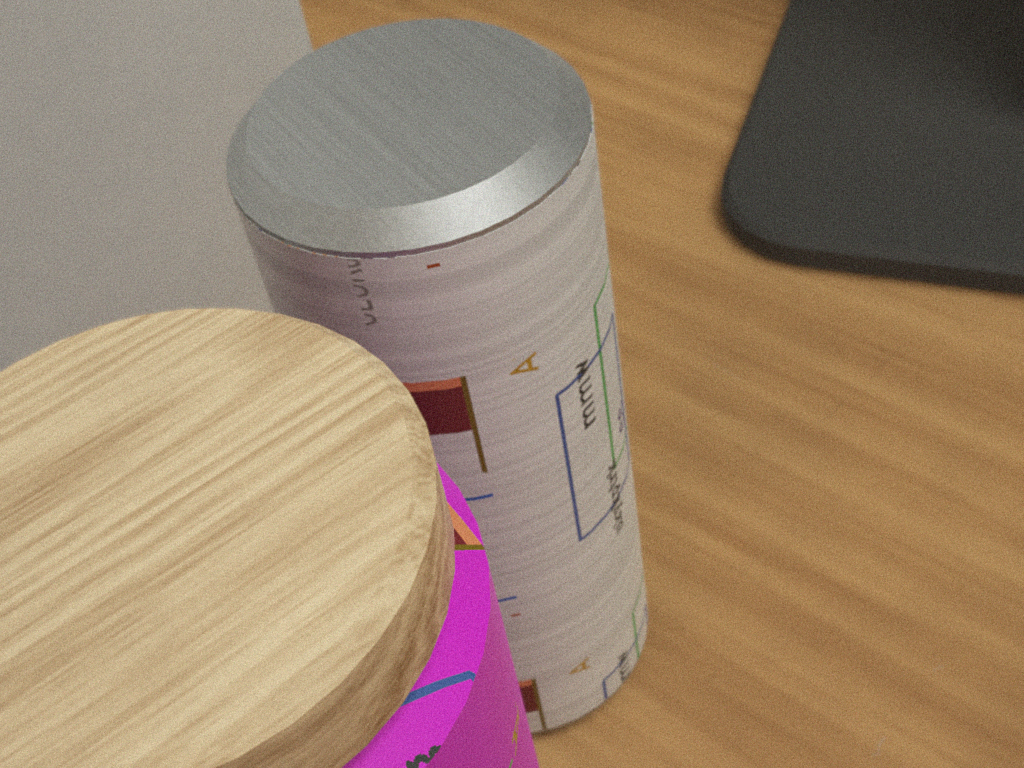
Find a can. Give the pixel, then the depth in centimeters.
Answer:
(473, 306), 18.5 centimeters

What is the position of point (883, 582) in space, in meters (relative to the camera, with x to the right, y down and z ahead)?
(0.078, 0.041, 0.284)

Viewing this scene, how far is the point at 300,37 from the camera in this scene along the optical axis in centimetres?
31.4

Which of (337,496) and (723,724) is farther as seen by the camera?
(723,724)

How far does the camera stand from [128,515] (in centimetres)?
13.2

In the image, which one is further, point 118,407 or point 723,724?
point 723,724

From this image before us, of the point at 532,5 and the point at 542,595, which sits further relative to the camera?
the point at 532,5

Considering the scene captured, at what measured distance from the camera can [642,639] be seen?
274 millimetres

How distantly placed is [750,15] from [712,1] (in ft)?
0.051

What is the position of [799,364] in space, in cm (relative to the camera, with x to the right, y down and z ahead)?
(7.0, -0.5, 33.0)

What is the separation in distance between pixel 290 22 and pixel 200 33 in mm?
22

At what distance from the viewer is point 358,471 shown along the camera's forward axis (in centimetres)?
13.2

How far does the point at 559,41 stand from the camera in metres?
0.441

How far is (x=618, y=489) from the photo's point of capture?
236 millimetres

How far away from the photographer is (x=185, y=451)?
13.7cm

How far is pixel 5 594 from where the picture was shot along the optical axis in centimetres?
12.8

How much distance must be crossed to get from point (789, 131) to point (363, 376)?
262 mm

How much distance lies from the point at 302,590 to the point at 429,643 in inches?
0.59
